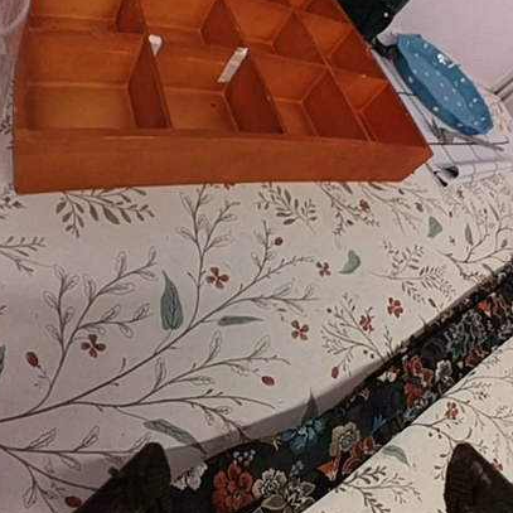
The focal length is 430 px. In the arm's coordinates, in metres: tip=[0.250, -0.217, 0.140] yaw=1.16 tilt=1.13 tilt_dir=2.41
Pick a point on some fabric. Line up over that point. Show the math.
Fabric: at (267, 479)
Going straight down, the gripper lands at: (164, 478)
Offset right in the picture ≈ 0.052 m
Offset up in the picture ≈ 0.004 m
Picture right, in the arm's axes = (cos(yaw), sin(yaw)) = (cos(1.16), sin(1.16)) = (0.399, 0.917)
Picture up, in the arm's axes = (-sin(yaw), cos(yaw)) = (-0.917, 0.399)
Move = offset right · picture right + offset up · picture up = 0.052 · (0.399, 0.917) + 0.004 · (-0.917, 0.399) = (0.017, 0.049) m
New position = tip + move = (0.250, -0.217) + (0.017, 0.049) = (0.267, -0.168) m
Length of the move = √(0.017² + 0.049²) = 0.052 m
Lined up already (within 0.02 m)? 0.052 ≥ 0.02, so no
